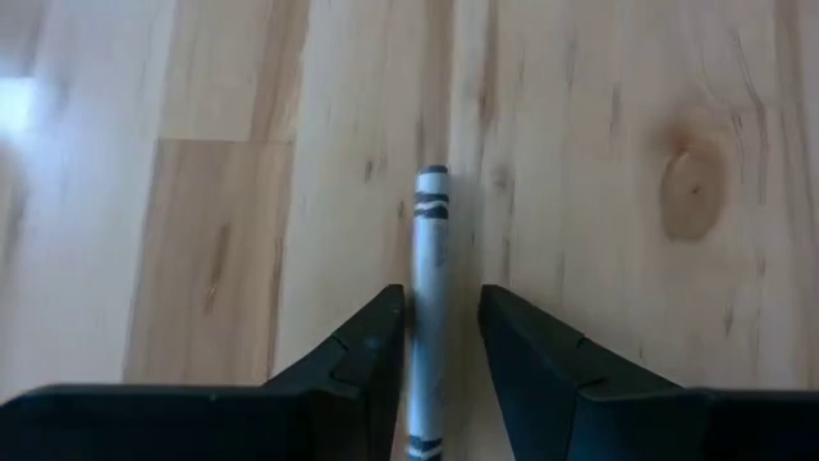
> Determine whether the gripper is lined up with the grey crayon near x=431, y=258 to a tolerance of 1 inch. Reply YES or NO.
YES
